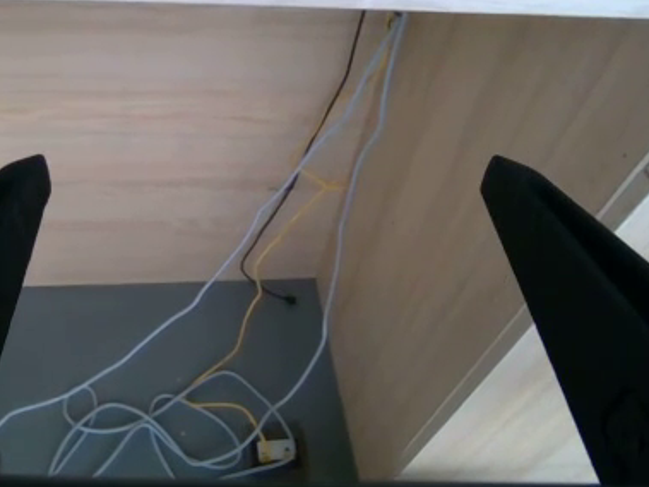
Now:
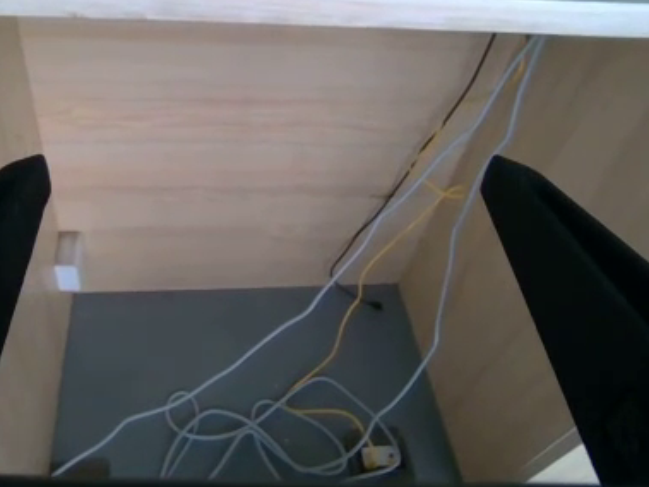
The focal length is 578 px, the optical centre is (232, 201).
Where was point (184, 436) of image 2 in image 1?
[78, 429]
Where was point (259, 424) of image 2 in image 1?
[155, 418]
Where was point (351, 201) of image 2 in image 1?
[250, 194]
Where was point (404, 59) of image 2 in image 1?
[274, 48]
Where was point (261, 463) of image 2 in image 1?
[154, 457]
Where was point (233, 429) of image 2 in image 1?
[129, 422]
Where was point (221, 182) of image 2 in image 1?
[112, 174]
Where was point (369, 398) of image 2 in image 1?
[269, 392]
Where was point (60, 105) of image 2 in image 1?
out of view
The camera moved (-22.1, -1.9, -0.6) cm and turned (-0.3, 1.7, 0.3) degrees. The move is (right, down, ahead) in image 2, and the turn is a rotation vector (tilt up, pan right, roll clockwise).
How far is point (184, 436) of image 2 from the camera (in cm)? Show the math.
Same point in image 1: (78, 429)
Lens distortion: small
With the camera's turn undone = (78, 429) rotated by (0.3, -1.7, -0.3) degrees = (61, 428)
Parallax in x = 61 - 184 = -123 px
Pixels from centre = 61 - 232 = -171 px
Depth = (focal length × move right - pixels from centre × move ahead) / parallax = (578 × (-22.1) - (-171) × (-0.6)) / (-123) = (-12773.8 - 102.6) / (-123) = -12876.4 / (-123) = 104.7 cm
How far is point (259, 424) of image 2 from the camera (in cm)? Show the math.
Same point in image 1: (155, 418)
Lens distortion: small
With the camera's turn undone = (155, 418) rotated by (0.3, -1.7, -0.3) degrees = (139, 416)
Parallax in x = 139 - 259 = -120 px
Pixels from centre = 139 - 232 = -93 px
Depth = (focal length × move right - pixels from centre × move ahead) / parallax = (578 × (-22.1) - (-93) × (-0.6)) / (-120) = (-12773.8 - 55.8) / (-120) = -12829.6 / (-120) = 106.9 cm
